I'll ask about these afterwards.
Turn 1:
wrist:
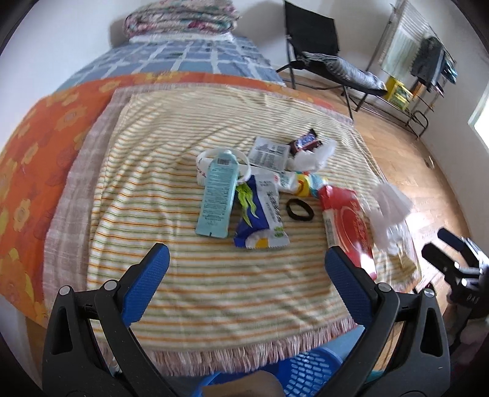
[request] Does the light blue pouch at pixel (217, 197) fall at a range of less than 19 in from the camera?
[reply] yes
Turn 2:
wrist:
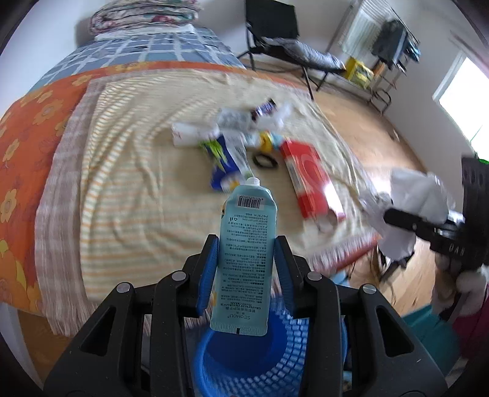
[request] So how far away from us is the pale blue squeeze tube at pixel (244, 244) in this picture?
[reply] about 4.5 in
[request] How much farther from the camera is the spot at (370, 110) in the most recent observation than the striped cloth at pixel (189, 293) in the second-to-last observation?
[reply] 74.2 in
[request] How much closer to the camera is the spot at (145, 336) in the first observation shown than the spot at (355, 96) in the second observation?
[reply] 78.2 in
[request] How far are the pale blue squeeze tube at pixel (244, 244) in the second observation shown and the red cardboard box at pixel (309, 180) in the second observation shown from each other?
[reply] about 7.7 in
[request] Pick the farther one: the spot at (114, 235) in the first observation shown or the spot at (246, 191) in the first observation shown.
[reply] the spot at (246, 191) in the first observation shown
